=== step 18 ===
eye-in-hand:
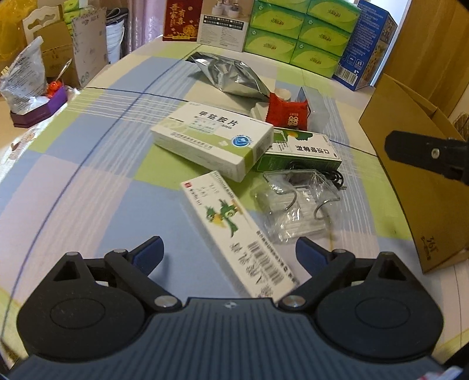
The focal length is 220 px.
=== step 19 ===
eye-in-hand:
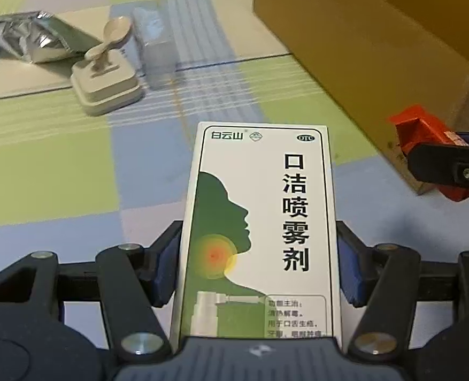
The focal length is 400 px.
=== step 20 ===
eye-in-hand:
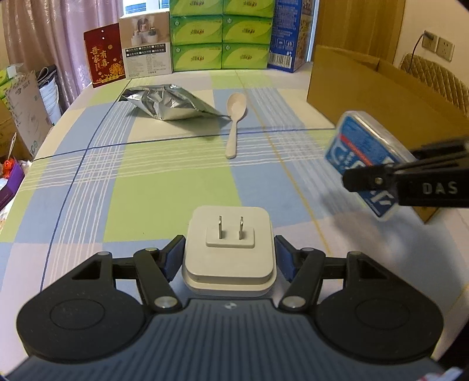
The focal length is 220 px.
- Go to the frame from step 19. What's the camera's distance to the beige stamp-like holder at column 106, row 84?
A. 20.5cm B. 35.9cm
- B. 35.9cm
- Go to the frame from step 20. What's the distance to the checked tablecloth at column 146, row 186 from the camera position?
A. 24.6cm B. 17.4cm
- A. 24.6cm
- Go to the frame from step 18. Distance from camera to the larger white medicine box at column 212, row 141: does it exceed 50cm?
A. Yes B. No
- B. No
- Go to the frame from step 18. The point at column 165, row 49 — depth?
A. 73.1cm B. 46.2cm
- B. 46.2cm
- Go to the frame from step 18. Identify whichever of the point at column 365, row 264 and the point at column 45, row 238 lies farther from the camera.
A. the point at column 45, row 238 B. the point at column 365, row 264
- A. the point at column 45, row 238
